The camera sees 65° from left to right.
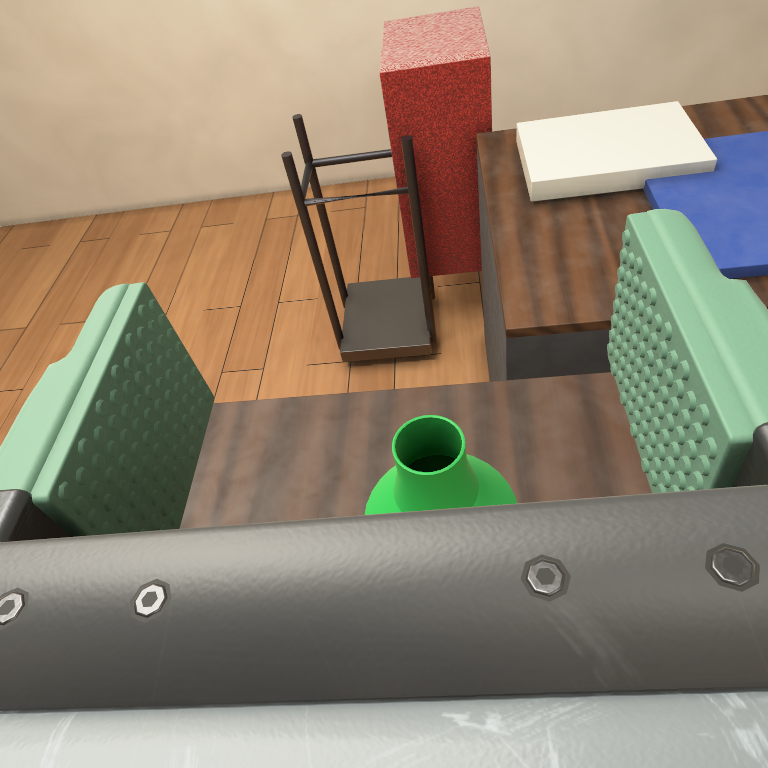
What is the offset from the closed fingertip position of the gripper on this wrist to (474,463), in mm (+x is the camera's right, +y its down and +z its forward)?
(50, 59, 208)

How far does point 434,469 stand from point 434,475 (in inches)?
4.20

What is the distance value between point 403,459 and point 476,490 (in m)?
0.04

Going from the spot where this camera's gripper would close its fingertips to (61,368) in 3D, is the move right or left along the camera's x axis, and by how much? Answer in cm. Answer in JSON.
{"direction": "left", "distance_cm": 5.9}

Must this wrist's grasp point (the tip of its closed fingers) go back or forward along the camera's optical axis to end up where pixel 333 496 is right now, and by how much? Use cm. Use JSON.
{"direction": "forward", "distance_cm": 42.2}

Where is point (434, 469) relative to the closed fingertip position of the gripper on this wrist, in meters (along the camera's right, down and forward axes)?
(0.032, 0.069, 0.256)

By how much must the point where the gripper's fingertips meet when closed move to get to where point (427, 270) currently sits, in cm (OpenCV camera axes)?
(10.8, -27.0, 136.5)

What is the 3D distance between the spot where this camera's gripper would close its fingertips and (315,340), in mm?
1687

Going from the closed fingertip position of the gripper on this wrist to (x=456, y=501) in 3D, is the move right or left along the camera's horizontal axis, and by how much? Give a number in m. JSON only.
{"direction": "right", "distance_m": 0.035}

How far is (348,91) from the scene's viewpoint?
212.6 cm

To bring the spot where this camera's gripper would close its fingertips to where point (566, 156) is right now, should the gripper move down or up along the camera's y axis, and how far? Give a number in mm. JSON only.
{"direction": "up", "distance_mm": 389}

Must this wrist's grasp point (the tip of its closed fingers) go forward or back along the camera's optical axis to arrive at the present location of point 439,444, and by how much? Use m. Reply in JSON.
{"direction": "forward", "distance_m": 0.191}

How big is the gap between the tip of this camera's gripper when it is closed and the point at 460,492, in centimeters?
18.7

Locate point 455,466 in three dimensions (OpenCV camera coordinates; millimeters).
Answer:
(34, 39, 284)

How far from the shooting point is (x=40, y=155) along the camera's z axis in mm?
2346

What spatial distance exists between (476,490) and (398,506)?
0.04 meters

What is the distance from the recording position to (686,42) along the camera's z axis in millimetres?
1974

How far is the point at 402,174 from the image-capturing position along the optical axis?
53.31 inches

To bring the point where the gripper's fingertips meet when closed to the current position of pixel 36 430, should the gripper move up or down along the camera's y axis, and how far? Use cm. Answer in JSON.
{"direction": "down", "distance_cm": 2.2}

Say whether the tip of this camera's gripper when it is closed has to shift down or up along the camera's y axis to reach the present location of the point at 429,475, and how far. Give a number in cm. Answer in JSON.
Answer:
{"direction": "down", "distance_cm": 5.7}
